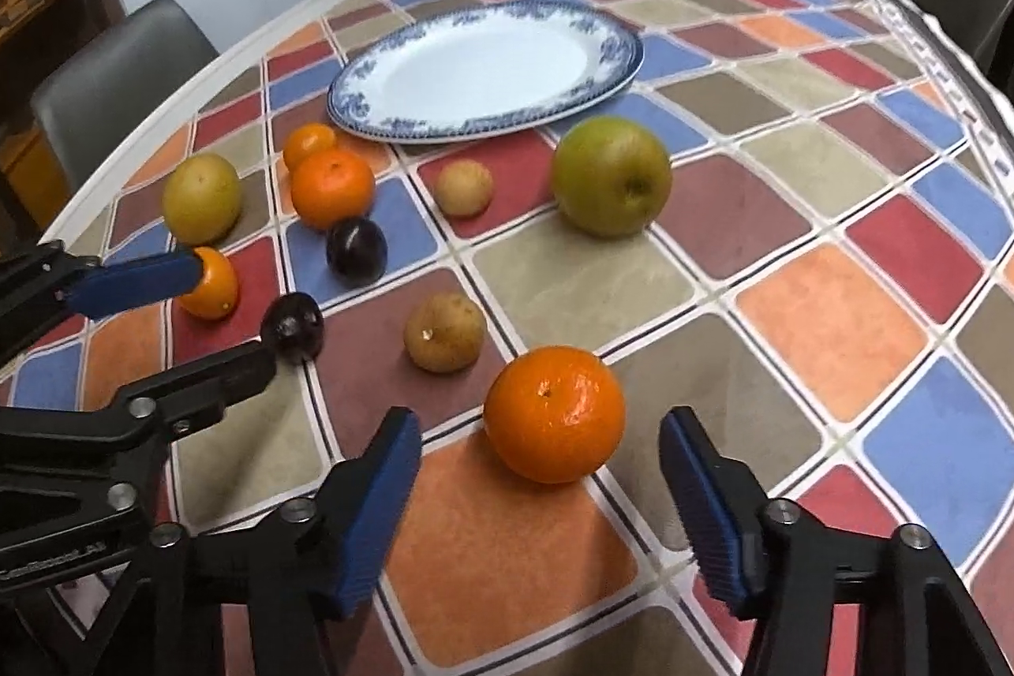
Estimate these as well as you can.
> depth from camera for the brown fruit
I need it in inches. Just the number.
6.0
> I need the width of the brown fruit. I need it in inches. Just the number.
1.0
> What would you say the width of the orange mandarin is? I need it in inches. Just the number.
1.6
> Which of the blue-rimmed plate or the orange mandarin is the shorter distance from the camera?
orange mandarin
